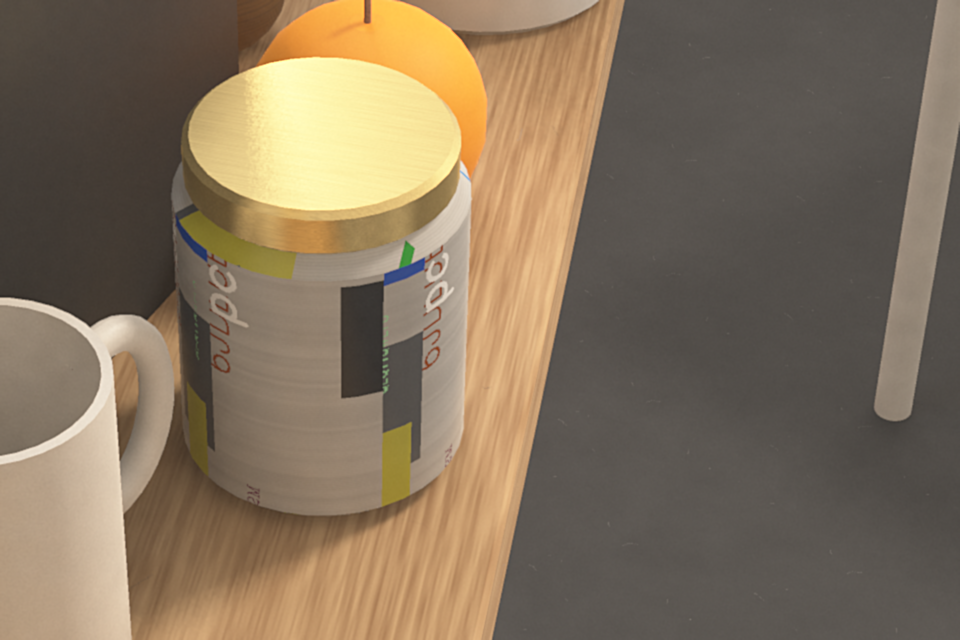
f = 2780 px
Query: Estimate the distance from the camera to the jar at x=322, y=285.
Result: Approximately 29.7 inches.
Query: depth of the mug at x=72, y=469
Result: Approximately 27.5 inches.
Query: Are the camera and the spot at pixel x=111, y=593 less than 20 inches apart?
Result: No.
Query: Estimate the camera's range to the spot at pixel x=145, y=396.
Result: Approximately 30.6 inches.
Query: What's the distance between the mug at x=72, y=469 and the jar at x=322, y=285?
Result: Approximately 3.7 inches.
